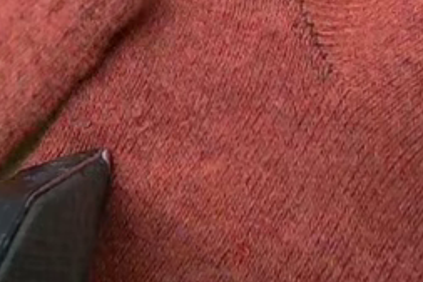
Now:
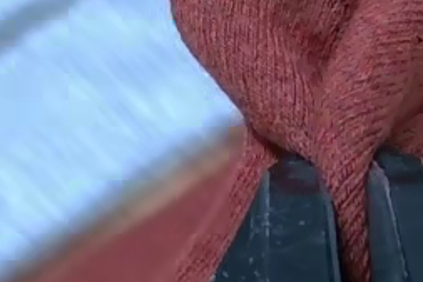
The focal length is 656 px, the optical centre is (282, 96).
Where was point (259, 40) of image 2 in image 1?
moved
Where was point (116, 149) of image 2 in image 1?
out of view
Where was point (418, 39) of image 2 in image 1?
moved
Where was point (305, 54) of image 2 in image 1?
moved
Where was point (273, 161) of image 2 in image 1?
on the gripper
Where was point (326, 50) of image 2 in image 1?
moved
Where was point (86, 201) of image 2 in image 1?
out of view
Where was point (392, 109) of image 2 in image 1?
moved
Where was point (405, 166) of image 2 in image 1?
on the gripper
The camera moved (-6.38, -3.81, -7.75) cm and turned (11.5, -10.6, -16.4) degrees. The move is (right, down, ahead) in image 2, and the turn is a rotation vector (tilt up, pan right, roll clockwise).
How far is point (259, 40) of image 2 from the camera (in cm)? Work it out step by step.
In image 1: it moved, so can't triangulate
Estimated depth ≈ 10.4 cm
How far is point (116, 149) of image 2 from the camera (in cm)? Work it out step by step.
In image 1: out of view, so can't triangulate
Estimated depth ≈ 22.6 cm
